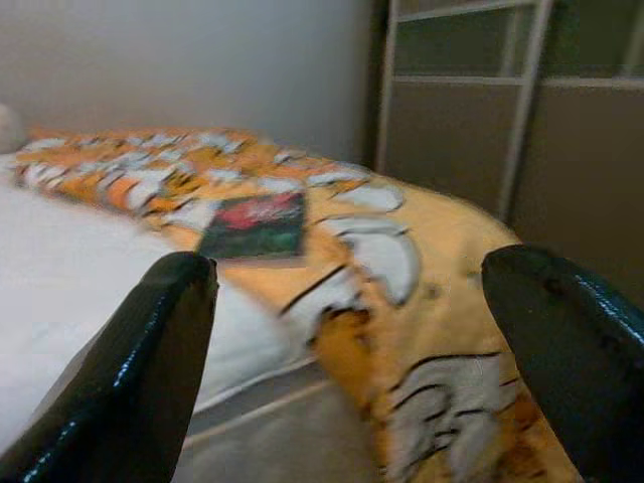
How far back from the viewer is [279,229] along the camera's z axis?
1.787 feet

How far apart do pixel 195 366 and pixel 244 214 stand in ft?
1.71

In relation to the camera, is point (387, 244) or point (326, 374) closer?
point (326, 374)

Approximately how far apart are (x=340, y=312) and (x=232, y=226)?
0.21 metres

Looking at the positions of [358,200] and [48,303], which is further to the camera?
[358,200]

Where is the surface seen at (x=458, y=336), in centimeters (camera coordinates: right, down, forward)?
(15.3, 11.3, 46.0)

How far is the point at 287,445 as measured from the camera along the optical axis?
16.95 inches

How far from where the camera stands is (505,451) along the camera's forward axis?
510 millimetres

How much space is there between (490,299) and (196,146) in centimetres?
110.4

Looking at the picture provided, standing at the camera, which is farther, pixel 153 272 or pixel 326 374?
pixel 326 374

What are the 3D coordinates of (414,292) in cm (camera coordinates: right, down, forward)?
(10.3, 6.3, 46.1)

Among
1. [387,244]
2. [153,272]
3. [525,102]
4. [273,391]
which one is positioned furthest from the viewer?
[525,102]

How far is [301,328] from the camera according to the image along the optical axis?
0.42 meters

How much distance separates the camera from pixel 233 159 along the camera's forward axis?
1.01m

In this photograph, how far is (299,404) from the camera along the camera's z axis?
42.7cm

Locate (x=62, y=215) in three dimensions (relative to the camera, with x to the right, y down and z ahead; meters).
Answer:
(-0.428, -0.035, 0.671)

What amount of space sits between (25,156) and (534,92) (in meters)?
1.42

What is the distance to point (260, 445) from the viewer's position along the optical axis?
0.41m

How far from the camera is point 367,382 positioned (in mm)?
437

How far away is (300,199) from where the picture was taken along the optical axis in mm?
627

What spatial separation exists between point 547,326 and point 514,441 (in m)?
0.54

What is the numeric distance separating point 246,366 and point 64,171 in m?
0.63

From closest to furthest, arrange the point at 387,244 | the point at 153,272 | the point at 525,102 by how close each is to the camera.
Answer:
the point at 153,272, the point at 387,244, the point at 525,102
